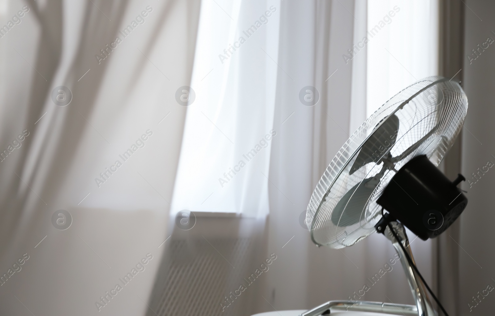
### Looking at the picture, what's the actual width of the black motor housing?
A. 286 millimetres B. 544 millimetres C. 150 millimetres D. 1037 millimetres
C

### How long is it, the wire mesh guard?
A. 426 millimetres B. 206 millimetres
A

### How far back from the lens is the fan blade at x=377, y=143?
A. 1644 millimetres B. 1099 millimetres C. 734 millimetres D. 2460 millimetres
C

